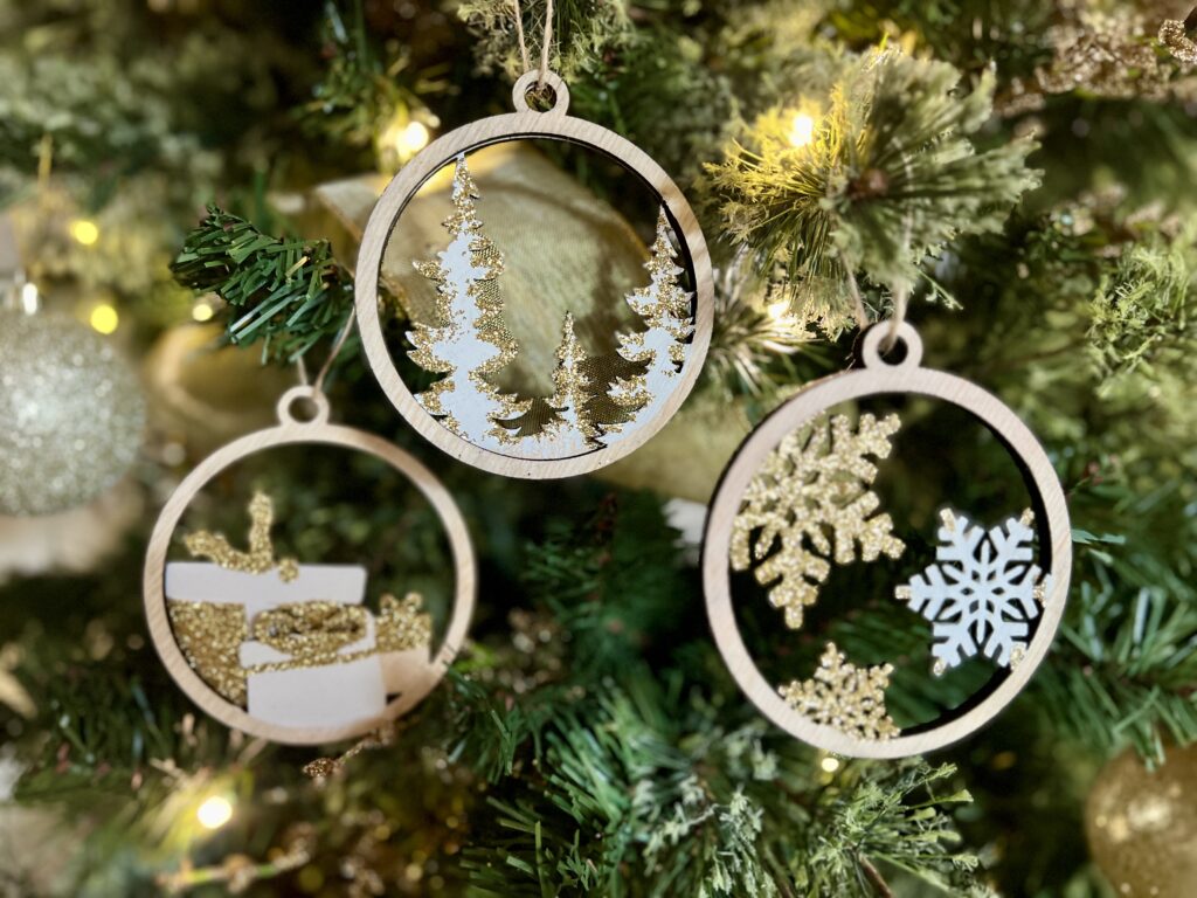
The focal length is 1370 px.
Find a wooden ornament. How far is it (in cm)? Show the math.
Location: (876, 532)
Endpoints: (839, 751), (914, 331)
Apparent size = √((914 - 839)² + (751 - 331)²) = 427 px
Physical size ≈ 9.3 cm
Depth = focal length × physical size / apparent size = 1370 × 9.3 / 427 = 29.8 cm
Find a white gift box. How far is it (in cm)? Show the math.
Location: (292, 684)
Endpoints: (172, 561), (379, 715)
Apparent size = √((379 - 172)² + (715 - 561)²) = 258 px
Physical size ≈ 6.2 cm
Depth = focal length × physical size / apparent size = 1370 × 6.2 / 258 = 32.9 cm
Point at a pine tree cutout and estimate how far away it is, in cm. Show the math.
Location: (465, 327)
Endpoints: (458, 157), (476, 444)
Apparent size = √((476 - 458)² + (444 - 157)²) = 288 px
Physical size ≈ 6.2 cm
Depth = focal length × physical size / apparent size = 1370 × 6.2 / 288 = 29.5 cm
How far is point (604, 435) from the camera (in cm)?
29.6
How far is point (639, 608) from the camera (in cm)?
36.3
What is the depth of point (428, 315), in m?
0.297
